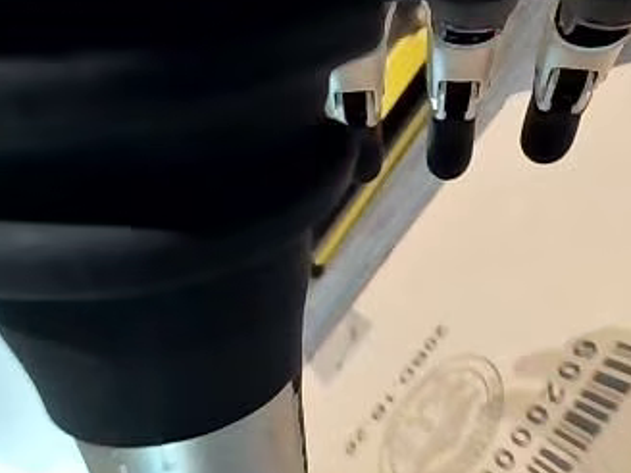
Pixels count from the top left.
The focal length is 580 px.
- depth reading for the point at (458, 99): 149 millimeters
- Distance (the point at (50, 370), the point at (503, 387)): 164 millimeters
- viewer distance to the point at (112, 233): 52 millimeters
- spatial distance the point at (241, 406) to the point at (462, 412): 151 millimeters
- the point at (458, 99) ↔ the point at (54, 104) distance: 119 millimeters
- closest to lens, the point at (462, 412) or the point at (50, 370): the point at (50, 370)
